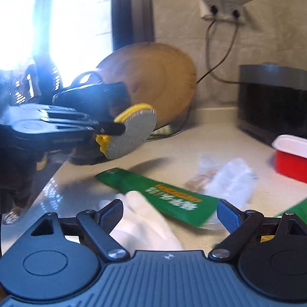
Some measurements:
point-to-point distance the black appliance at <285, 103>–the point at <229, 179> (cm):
30.4
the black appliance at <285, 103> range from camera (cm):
33.2
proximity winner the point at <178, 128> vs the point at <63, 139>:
point at <63, 139>
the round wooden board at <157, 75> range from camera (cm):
52.9
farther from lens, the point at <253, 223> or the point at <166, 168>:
point at <166, 168>
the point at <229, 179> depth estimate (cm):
20.7
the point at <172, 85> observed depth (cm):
52.1
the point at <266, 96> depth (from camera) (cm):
37.6
